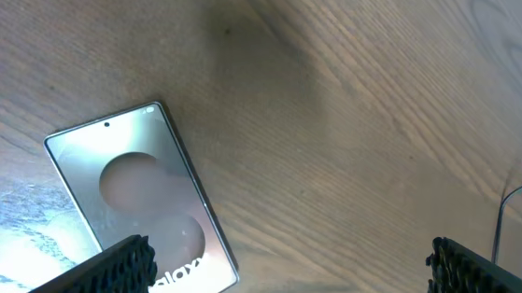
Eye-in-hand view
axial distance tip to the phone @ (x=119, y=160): 12.3cm.
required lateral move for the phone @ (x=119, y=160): Left.
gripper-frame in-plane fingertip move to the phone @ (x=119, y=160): Left by 13.0cm, down by 3.2cm.
